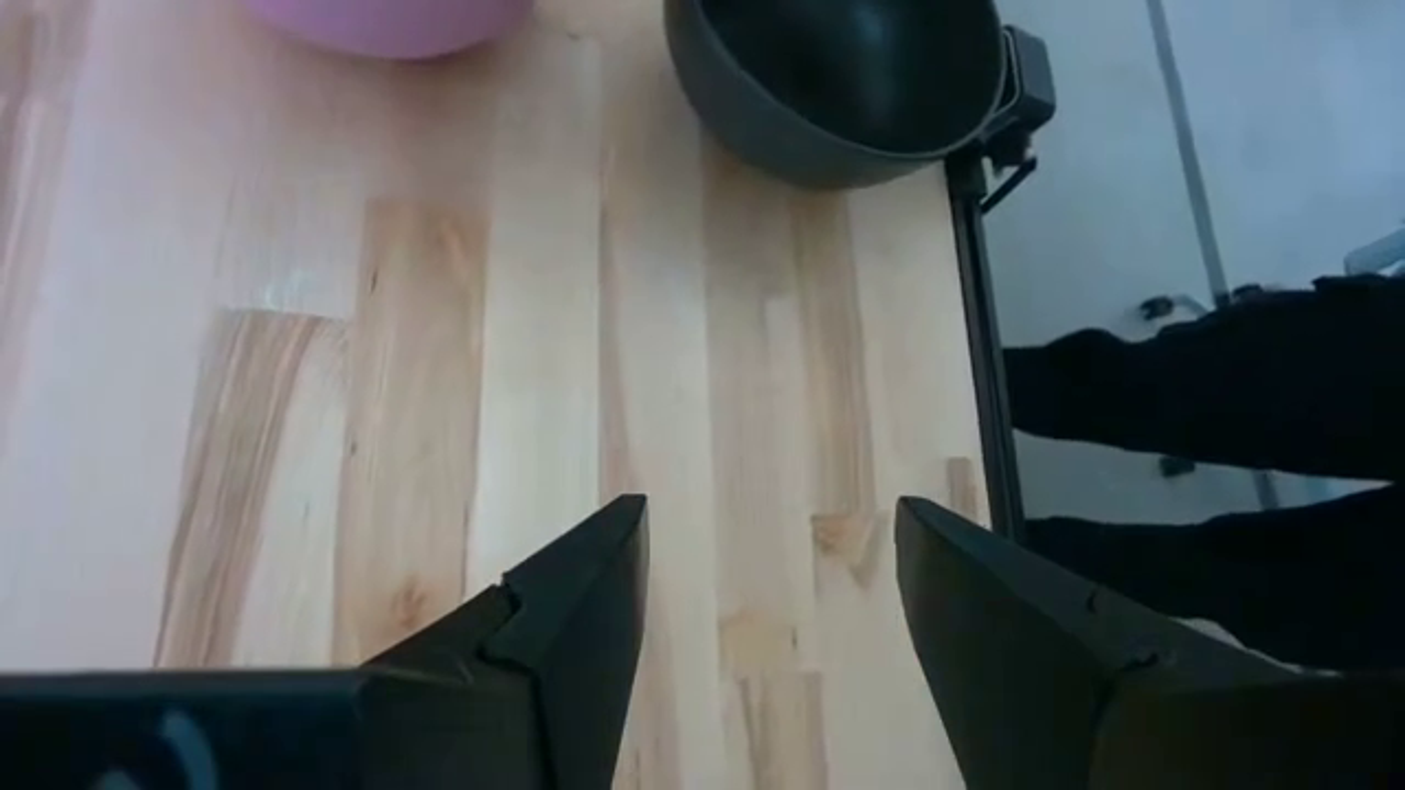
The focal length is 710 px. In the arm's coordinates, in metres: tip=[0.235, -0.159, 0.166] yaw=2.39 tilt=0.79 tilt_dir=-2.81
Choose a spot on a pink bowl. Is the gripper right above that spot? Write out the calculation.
Pink bowl: pixel (411, 40)
Where the gripper would land: (539, 592)
Gap right in the picture ≈ -0.066 m
Gap up in the picture ≈ 0.168 m
Picture right, in the arm's axes = (cos(yaw), sin(yaw)) = (cos(2.39), sin(2.39)) = (-0.731, 0.683)
Picture up, in the arm's axes = (-sin(yaw), cos(yaw)) = (-0.683, -0.731)
Move = gap right × picture right + gap up × picture up = -0.066 × (-0.731, 0.683) + 0.168 × (-0.683, -0.731) = (-0.066, -0.168) m
Target = tip + move = (0.235, -0.159) + (-0.066, -0.168) = (0.169, -0.327) m
Distance to move = √((-0.066)² + (-0.168)²) = 0.180 m
Lined up (within 0.02 m)? 0.180 ≥ 0.02, so no
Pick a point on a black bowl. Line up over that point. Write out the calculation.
Black bowl: pixel (841, 88)
Where the gripper would land: (539, 592)
Gap right in the picture ≈ 0.119 m
Gap up in the picture ≈ 0.236 m
Picture right, in the arm's axes = (cos(yaw), sin(yaw)) = (cos(2.39), sin(2.39)) = (-0.731, 0.683)
Picture up, in the arm's axes = (-sin(yaw), cos(yaw)) = (-0.683, -0.731)
Move = gap right × picture right + gap up × picture up = 0.119 × (-0.731, 0.683) + 0.236 × (-0.683, -0.731) = (-0.248, -0.091) m
Target = tip + move = (0.235, -0.159) + (-0.248, -0.091) = (-0.013, -0.250) m
Distance to move = √((-0.248)² + (-0.091)²) = 0.264 m
Already lined up (within 0.02 m)? 0.264 ≥ 0.02, so no
